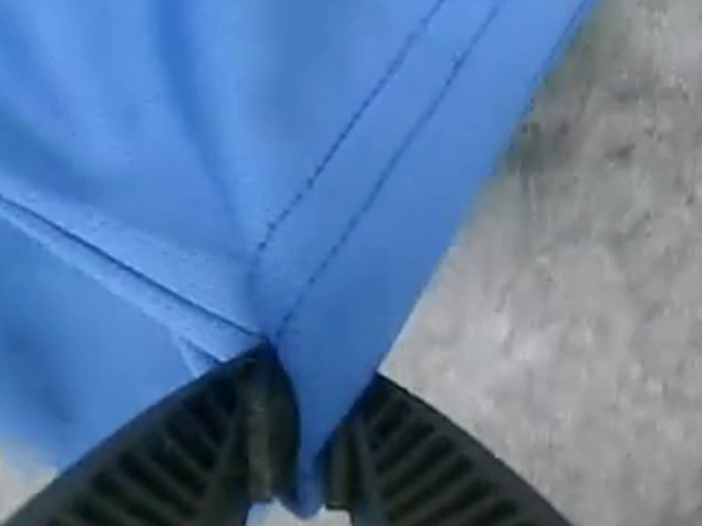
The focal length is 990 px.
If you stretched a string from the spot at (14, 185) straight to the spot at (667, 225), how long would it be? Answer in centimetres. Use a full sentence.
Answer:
In the real scene, the spot at (14, 185) and the spot at (667, 225) are separated by 11.9 cm, point to point.
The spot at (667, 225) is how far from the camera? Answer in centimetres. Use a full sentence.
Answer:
The spot at (667, 225) has a depth from the camera of 19.1 cm.
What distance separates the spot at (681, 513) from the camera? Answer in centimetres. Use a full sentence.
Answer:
The z-distance from the camera to the spot at (681, 513) is 21.0 cm.
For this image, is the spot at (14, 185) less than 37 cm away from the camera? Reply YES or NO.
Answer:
YES
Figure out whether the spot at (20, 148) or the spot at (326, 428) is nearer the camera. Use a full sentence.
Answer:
Of the spot at (326, 428) and the spot at (20, 148), nearest the camera position is the spot at (326, 428).
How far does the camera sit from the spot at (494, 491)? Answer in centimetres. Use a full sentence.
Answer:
The z-distance from the camera to the spot at (494, 491) is 10.4 cm.
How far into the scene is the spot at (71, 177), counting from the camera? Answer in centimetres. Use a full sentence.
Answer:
The picture puts the spot at (71, 177) at a depth of 15.5 cm.
